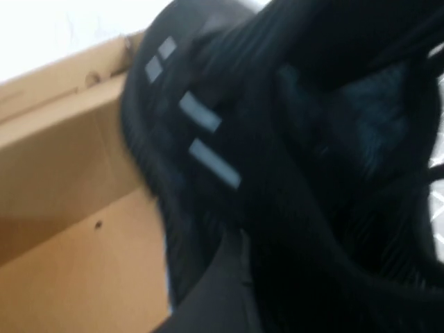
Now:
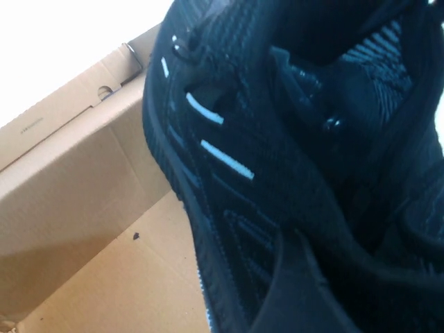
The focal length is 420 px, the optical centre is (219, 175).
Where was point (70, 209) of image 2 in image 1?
[38, 185]
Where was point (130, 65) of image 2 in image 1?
[122, 58]
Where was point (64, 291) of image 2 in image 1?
[15, 267]
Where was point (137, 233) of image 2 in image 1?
[99, 222]
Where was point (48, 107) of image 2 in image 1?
[33, 82]
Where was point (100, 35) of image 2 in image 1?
[99, 23]
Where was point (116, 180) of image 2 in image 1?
[89, 165]
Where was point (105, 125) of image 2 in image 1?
[90, 109]
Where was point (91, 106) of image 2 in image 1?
[76, 91]
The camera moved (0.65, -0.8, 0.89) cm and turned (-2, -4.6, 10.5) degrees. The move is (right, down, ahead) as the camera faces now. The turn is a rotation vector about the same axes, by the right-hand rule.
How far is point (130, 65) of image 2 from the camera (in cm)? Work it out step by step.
Same point in image 1: (122, 58)
Lens distortion: small
Without the rotation = (122, 58) rotated by (2, 4.6, -10.5) degrees = (135, 61)
Disparity in x = 135 - 130 = 5 px, too small to triangulate
Depth by eye ≈ 55.2 cm
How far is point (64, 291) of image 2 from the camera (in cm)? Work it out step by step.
Same point in image 1: (15, 267)
Lens distortion: small
Without the rotation = (15, 267) rotated by (2, 4.6, -10.5) degrees = (74, 280)
Disparity in y = 280 - 291 = -11 px
Pixels from centre = 280 - 175 = 105 px
Depth = (focal length · move down - pixels from centre · move ahead) / disparity = (420 · (-0.8) - 105 · 0.89) / (-11) = (-336 - 93.45) / (-11) = -429.45 / (-11) = 39.0 cm
